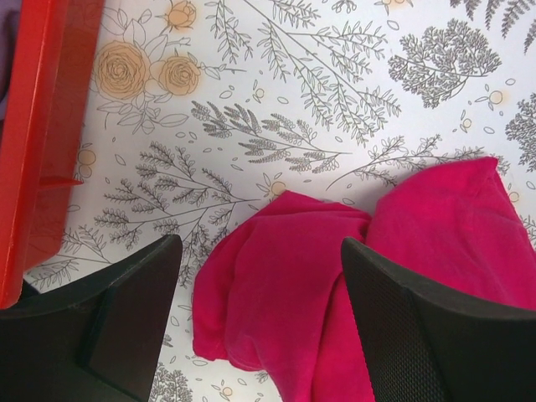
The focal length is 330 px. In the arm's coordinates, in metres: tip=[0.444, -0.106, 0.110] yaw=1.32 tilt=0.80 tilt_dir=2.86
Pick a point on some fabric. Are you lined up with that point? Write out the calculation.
Fabric: at (272, 301)
Going straight down, the gripper lands at: (256, 222)
Gap right in the picture ≈ 0.008 m
Gap up in the picture ≈ -0.041 m
Picture right, in the arm's axes = (cos(yaw), sin(yaw)) = (cos(1.32), sin(1.32)) = (0.248, 0.969)
Picture up, in the arm's axes = (-sin(yaw), cos(yaw)) = (-0.969, 0.248)
Move = gap right · picture right + gap up · picture up = 0.008 · (0.248, 0.969) + (-0.041) · (-0.969, 0.248) = (0.042, -0.002) m
Target = tip + move = (0.444, -0.106) + (0.042, -0.002) = (0.486, -0.108) m
Distance to move = √(0.042² + (-0.002)²) = 0.042 m
Lined up (within 0.02 m)? 0.042 ≥ 0.02, so no
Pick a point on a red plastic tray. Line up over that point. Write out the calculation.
Red plastic tray: at (59, 31)
Going straight down, the gripper lands at: (256, 222)
Gap right in the picture ≈ -0.096 m
Gap up in the picture ≈ 0.099 m
Picture right, in the arm's axes = (cos(yaw), sin(yaw)) = (cos(1.32), sin(1.32)) = (0.248, 0.969)
Picture up, in the arm's axes = (-sin(yaw), cos(yaw)) = (-0.969, 0.248)
Move = gap right · picture right + gap up · picture up = -0.096 · (0.248, 0.969) + 0.099 · (-0.969, 0.248) = (-0.120, -0.068) m
Target = tip + move = (0.444, -0.106) + (-0.120, -0.068) = (0.324, -0.174) m
Distance to move = √((-0.120)² + (-0.068)²) = 0.138 m
Lined up to begin with (within 0.02 m)? 0.138 ≥ 0.02, so no
